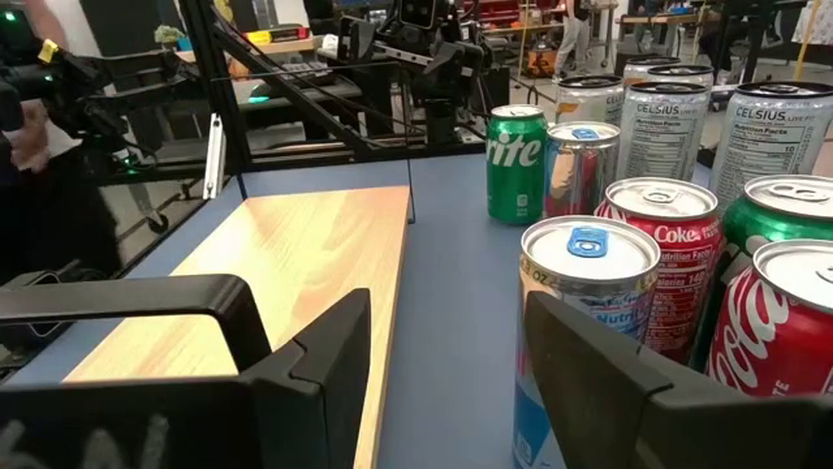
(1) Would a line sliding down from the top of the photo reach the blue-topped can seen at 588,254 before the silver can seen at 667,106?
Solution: No
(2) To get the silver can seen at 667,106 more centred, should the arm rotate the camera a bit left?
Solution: No
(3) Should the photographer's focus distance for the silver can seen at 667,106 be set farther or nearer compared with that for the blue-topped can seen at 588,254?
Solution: Farther
